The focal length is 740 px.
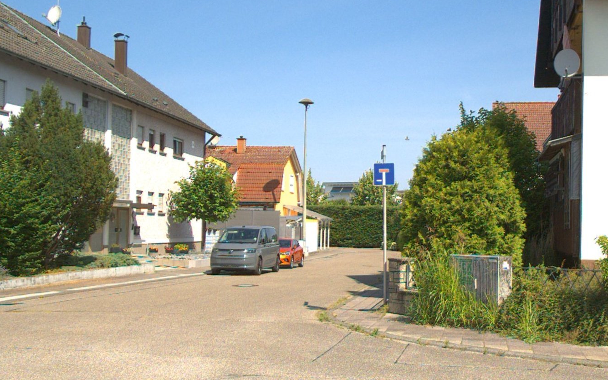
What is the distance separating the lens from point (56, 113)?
2236cm

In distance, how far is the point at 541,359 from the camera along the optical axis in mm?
8890

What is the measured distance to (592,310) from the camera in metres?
9.97

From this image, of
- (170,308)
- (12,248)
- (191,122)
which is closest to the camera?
(170,308)

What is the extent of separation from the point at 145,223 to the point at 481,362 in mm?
27604

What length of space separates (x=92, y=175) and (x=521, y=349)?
15685 millimetres

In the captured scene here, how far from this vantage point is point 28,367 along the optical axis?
8.28 metres

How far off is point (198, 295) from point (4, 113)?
32.0 feet

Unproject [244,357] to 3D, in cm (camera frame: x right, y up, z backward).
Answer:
(-73, -196, -902)

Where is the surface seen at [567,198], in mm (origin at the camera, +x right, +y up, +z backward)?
(6313, -185, -17208)

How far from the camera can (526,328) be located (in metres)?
10.4

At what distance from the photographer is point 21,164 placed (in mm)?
21210

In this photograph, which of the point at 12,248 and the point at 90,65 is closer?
the point at 12,248

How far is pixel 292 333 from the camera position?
37.1ft

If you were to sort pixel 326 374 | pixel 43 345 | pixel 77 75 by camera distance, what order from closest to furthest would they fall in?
pixel 326 374 < pixel 43 345 < pixel 77 75

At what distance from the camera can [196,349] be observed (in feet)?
31.9

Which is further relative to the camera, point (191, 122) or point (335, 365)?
point (191, 122)

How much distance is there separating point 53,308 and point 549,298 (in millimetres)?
9598

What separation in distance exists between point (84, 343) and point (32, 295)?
28.6 feet

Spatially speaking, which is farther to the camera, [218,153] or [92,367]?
[218,153]

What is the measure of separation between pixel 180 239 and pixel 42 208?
59.5 ft

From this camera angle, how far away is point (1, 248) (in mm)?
19927

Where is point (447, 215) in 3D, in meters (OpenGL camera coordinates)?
(3.35, -0.56, -16.92)
